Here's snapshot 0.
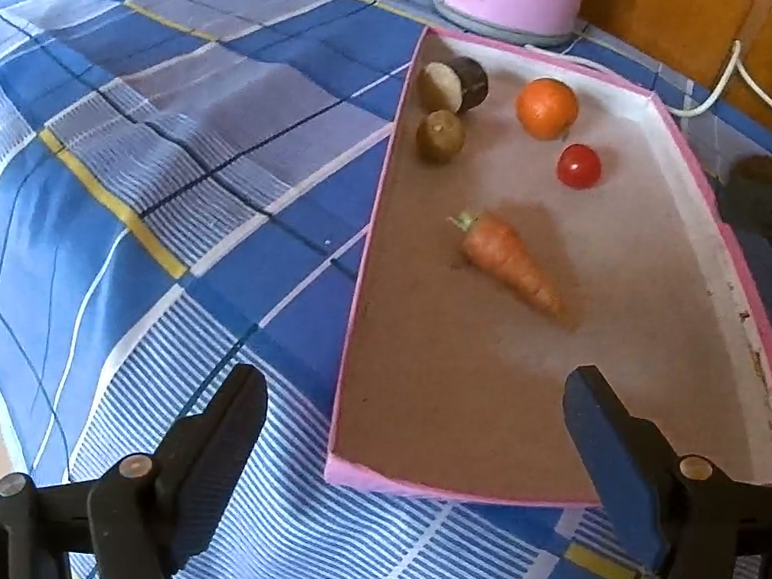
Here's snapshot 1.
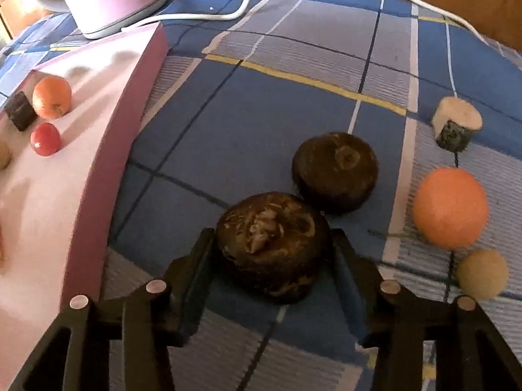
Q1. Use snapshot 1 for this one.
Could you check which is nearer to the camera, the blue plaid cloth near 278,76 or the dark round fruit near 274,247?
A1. dark round fruit

